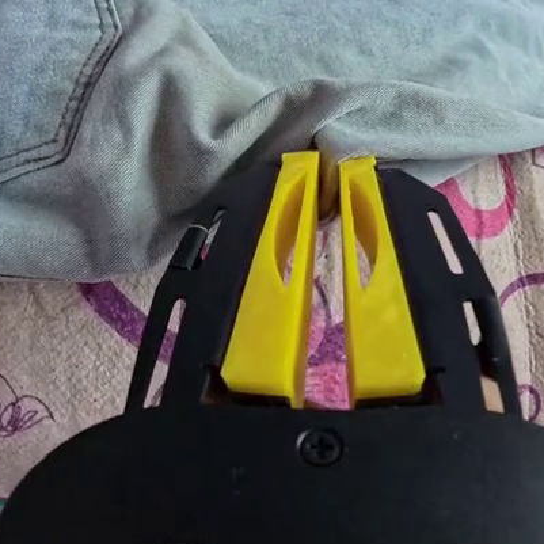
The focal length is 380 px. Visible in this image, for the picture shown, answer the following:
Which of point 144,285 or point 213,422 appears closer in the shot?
point 213,422

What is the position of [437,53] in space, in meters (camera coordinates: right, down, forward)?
(0.153, -0.197, 0.289)

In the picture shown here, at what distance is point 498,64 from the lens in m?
0.30

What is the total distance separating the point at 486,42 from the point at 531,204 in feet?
0.58

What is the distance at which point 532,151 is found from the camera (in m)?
0.30

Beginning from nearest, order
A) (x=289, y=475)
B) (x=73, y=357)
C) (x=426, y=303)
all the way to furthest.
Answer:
(x=289, y=475), (x=426, y=303), (x=73, y=357)

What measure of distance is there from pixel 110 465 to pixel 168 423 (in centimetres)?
1.2

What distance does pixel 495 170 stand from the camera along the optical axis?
0.975 feet

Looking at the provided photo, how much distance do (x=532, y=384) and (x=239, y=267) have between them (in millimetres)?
310

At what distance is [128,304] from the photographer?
234mm

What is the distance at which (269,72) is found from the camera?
267 mm

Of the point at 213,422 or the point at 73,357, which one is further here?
the point at 73,357

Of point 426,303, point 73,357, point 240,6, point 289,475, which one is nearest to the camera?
point 289,475

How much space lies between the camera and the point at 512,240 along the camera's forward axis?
0.969 feet

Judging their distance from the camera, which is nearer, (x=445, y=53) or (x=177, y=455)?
(x=177, y=455)

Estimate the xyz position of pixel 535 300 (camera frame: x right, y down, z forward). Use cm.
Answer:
(22.4, 3.9, 28.8)

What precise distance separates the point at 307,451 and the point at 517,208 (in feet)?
1.09

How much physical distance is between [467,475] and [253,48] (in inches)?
11.74

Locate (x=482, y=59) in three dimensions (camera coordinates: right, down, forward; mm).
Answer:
(208, -201, 296)

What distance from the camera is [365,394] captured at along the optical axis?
0.228 ft

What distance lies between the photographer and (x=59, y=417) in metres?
0.22

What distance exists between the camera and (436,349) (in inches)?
2.76

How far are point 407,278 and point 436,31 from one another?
1.096ft
